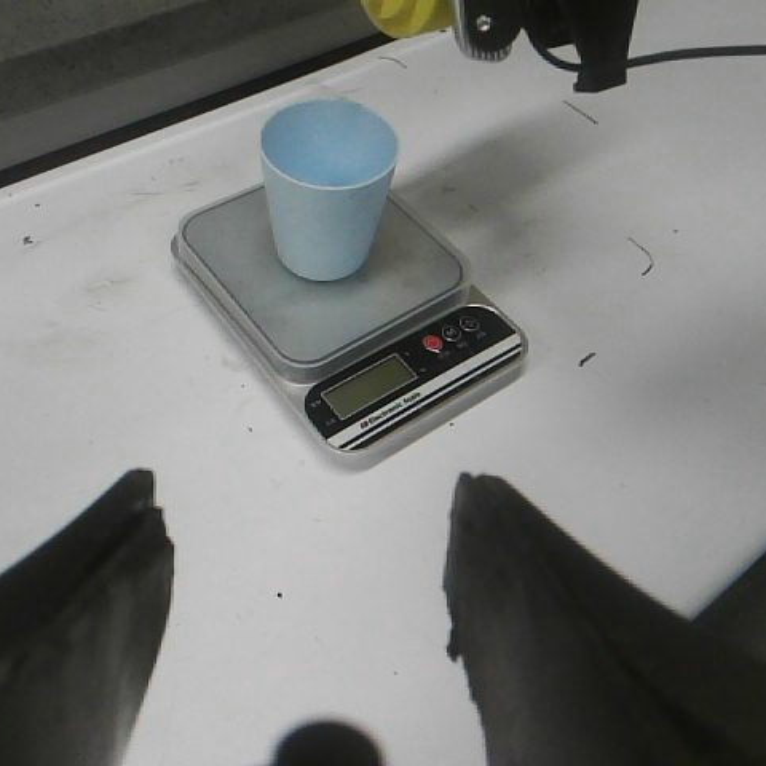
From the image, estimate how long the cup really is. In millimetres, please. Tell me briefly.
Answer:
It measures roughly 101 mm.
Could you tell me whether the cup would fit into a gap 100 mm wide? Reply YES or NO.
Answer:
YES
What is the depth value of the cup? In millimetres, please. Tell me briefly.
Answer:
Its depth is about 454 mm.
